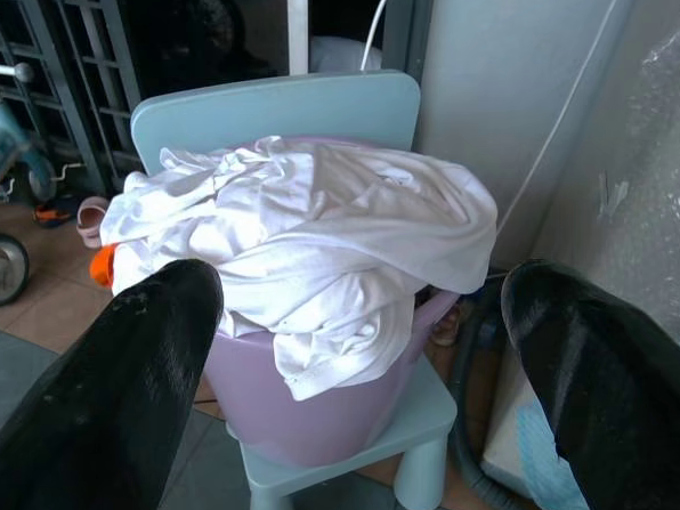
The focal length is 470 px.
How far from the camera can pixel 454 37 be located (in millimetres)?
915

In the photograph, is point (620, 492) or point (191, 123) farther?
point (191, 123)

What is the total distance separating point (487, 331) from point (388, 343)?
83.2 cm

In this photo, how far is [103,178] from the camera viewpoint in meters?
1.399

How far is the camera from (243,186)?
0.346 m

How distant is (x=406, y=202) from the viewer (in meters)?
0.374

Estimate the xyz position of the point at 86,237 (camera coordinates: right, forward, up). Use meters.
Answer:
(-0.688, 1.255, 0.046)

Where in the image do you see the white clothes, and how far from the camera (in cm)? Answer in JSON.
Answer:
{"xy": [310, 243], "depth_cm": 31.2}

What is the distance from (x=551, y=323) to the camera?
83mm

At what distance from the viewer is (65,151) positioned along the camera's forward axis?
1391 millimetres

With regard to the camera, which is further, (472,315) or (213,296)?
(472,315)

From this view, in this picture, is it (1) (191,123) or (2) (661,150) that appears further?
(1) (191,123)

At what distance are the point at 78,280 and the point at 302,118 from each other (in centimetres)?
90.3

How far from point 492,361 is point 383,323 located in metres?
0.823

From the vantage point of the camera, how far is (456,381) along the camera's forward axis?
0.987 meters

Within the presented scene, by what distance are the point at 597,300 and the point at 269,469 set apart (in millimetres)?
591

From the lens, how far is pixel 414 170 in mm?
456

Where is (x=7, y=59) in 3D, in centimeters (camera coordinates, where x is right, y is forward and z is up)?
(-89.1, 124.3, 52.3)
